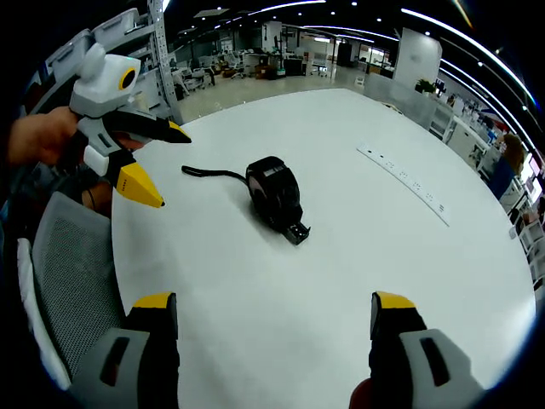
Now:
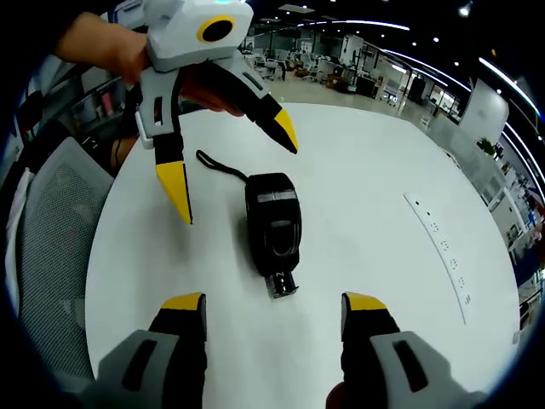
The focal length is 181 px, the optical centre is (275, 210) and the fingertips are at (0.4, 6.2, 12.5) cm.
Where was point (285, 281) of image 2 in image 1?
[299, 229]
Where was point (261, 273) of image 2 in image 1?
[279, 231]
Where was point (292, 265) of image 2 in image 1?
[299, 216]
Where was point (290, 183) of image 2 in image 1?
[280, 160]
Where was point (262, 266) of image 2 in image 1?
[279, 223]
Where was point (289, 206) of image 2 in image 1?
[286, 174]
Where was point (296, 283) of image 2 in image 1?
[307, 226]
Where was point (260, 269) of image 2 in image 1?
[277, 229]
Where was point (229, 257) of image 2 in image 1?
[250, 231]
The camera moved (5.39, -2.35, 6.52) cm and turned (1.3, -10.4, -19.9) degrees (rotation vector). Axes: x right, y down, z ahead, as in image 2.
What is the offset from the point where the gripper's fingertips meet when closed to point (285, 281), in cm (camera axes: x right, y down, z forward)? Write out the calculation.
Match in image 1: (299, 229)
Lens distortion: small
With the camera's turn undone = (299, 229) rotated by (-1.3, 10.4, 19.9) degrees = (324, 247)
Shift in x = 324 - 285 = 39 px
Pixels from centre = 324 - 275 = 49 px
Depth = (focal length · move right - pixels from centre · move ahead) / shift = (181 · 5.39 - 49 · 6.52) / 39 = (975.59 - 319.48) / 39 = 656.11 / 39 = 16.8 cm
Right of the camera ≈ 1.0 cm
Down from the camera ≈ 7.1 cm
Offset = (right, down, depth) - fingertips = (1.0, 7.1, 16.8) - (0.4, 6.2, 12.5) = (0.6, 0.9, 4.3) cm
Would closing now pinch that exact spot? no
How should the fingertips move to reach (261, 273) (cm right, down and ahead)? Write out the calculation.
Match in image 1: (279, 231)
Lens distortion: small
With the camera's turn undone = (279, 231) rotated by (-1.3, 10.4, 19.9) degrees = (303, 241)
Shift in x = 303 - 261 = 42 px
Pixels from centre = 303 - 275 = 28 px
Depth = (focal length · move right - pixels from centre · move ahead) / shift = (181 · 5.39 - 28 · 6.52) / 42 = (975.59 - 182.56) / 42 = 793.03 / 42 = 18.9 cm
Right of the camera ≈ -1.5 cm
Down from the camera ≈ 7.0 cm
Offset = (right, down, depth) - fingertips = (-1.5, 7.0, 18.9) - (0.4, 6.2, 12.5) = (-1.9, 0.8, 6.4) cm
Would closing now pinch that exact spot? no
